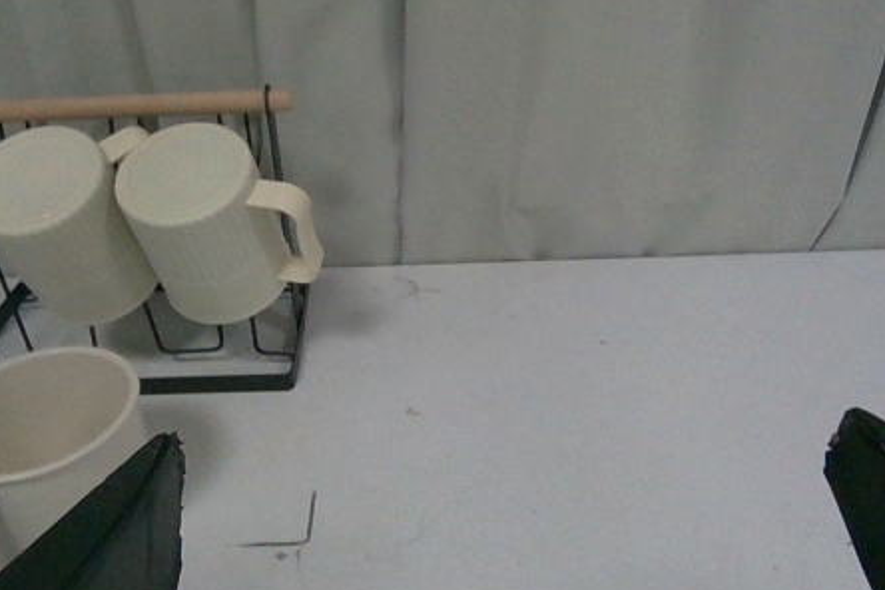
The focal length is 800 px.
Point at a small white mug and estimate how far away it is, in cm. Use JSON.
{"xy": [38, 192], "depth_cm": 41.5}
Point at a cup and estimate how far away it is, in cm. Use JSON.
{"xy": [202, 212], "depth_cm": 40.8}
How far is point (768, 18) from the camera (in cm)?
51.4
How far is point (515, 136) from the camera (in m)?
0.564
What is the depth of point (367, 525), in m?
0.417
